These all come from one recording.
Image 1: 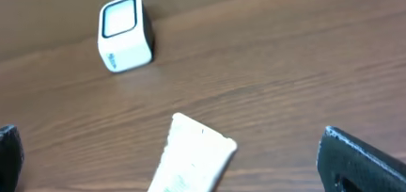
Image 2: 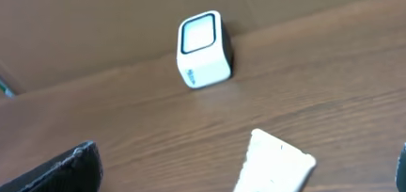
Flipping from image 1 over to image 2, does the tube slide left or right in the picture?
Right

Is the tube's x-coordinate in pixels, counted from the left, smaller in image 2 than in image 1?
No

